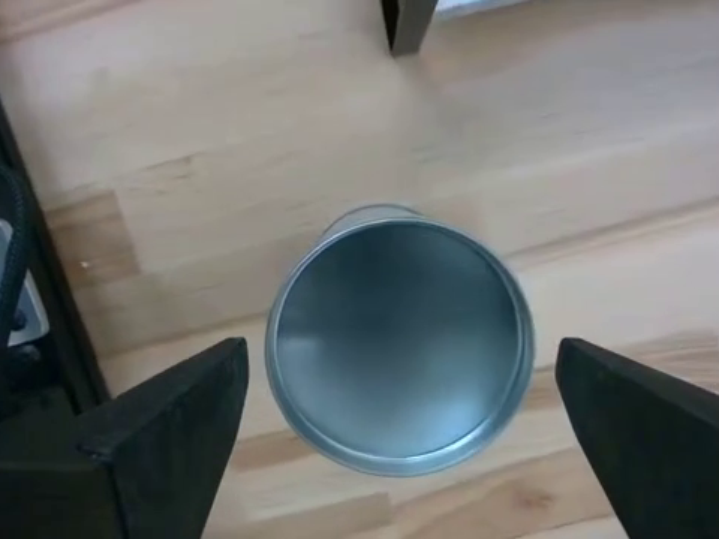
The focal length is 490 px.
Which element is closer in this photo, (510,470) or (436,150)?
(436,150)

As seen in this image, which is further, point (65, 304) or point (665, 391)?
point (65, 304)

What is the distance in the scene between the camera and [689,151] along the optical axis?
0.216 m

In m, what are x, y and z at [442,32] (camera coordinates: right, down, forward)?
(0.035, -0.101, 0.206)

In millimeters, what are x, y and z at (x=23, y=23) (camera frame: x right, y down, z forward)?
(-143, -104, 205)

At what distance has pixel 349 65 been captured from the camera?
0.209m

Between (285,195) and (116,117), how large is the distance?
0.265 ft

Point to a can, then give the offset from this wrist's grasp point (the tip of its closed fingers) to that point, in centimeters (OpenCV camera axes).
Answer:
(399,357), offset (0.0, 0.3, 1.8)

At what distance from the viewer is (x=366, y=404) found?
0.421ft

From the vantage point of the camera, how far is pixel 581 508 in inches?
9.85

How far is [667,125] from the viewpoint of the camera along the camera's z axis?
0.213 metres

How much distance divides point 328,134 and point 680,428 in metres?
0.177

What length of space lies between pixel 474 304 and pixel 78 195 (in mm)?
187

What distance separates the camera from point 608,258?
225 millimetres

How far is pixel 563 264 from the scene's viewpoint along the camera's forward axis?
225 mm

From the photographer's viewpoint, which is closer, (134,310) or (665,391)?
(665,391)

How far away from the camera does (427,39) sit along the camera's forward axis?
0.679 ft

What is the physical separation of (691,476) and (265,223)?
0.605 ft
